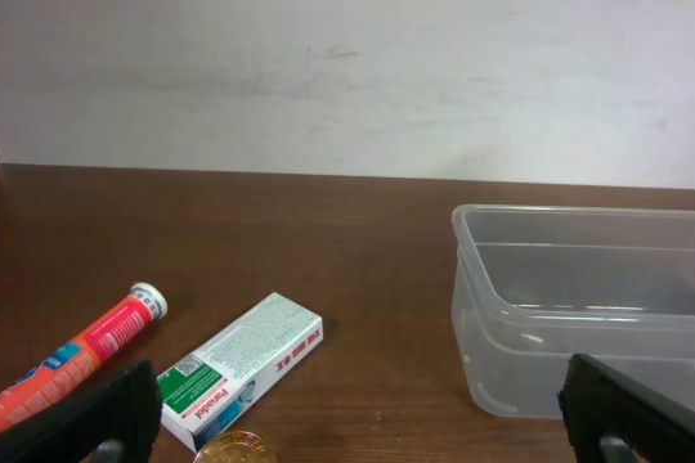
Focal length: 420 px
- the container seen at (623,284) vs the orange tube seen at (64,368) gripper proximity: orange tube
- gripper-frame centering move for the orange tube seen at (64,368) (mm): left 200; down 130
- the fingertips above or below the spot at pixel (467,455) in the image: above
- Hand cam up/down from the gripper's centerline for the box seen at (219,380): down
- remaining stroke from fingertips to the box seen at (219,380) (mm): 128
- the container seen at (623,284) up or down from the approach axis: down
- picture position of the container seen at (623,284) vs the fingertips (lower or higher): higher
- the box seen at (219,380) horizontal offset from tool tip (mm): left 94
